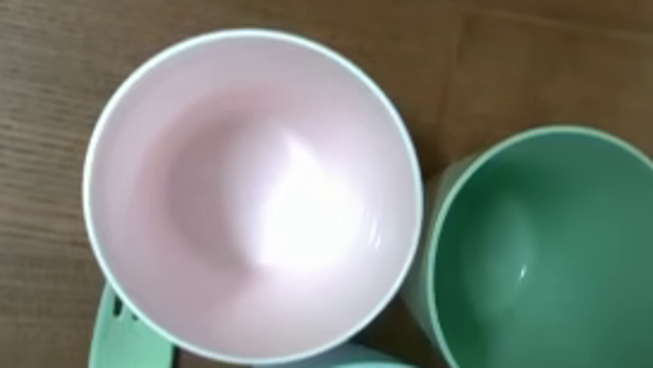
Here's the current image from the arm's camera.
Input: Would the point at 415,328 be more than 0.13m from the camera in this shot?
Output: yep
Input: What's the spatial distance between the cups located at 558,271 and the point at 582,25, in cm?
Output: ~9.1cm
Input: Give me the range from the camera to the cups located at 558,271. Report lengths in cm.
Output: ~25.7cm
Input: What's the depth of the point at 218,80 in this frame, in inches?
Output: ~8.0in
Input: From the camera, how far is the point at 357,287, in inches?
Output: ~8.0in
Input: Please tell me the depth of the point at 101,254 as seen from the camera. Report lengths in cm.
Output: ~17.3cm
